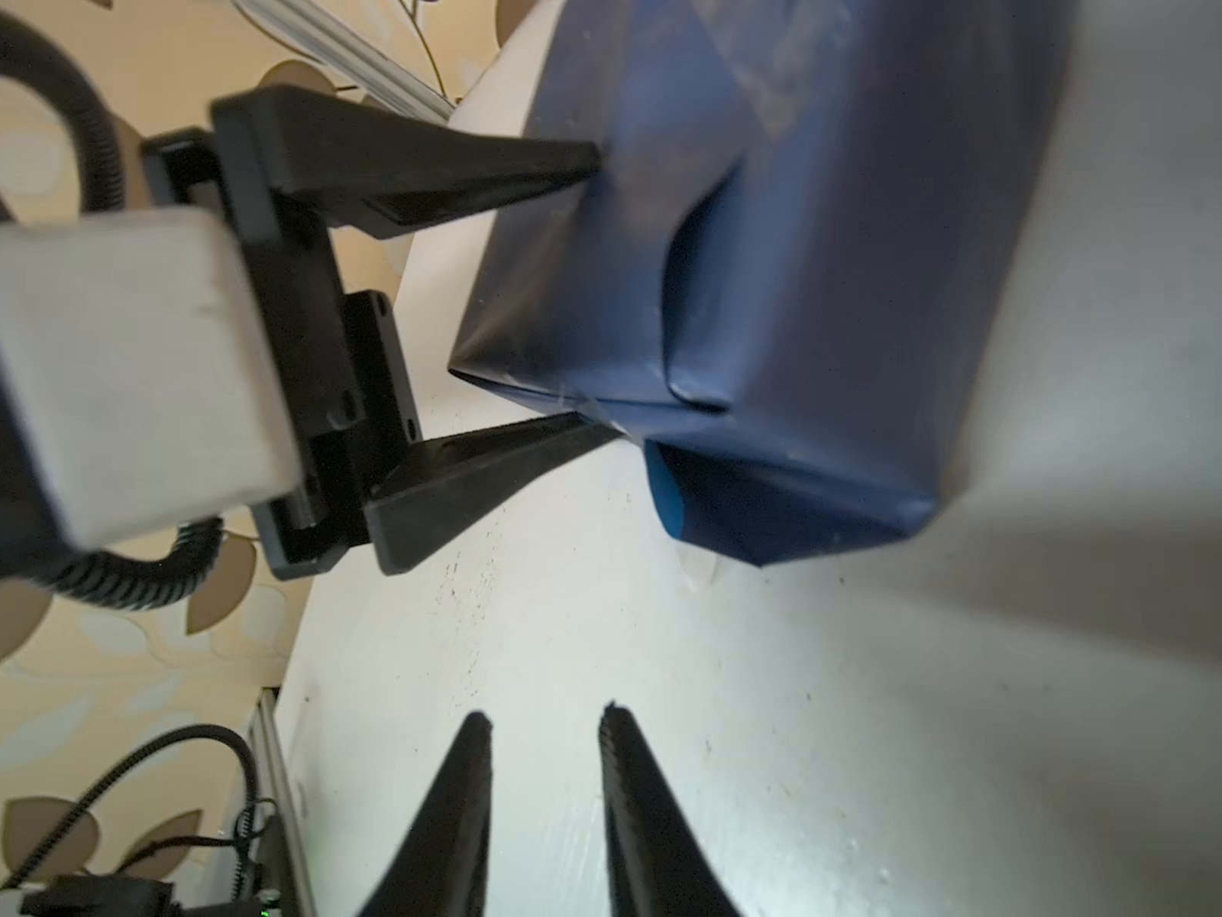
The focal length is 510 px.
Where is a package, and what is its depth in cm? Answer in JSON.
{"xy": [786, 238], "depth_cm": 7.9}
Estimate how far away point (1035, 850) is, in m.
0.089
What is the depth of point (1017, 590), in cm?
9.9
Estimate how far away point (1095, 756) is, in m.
0.086
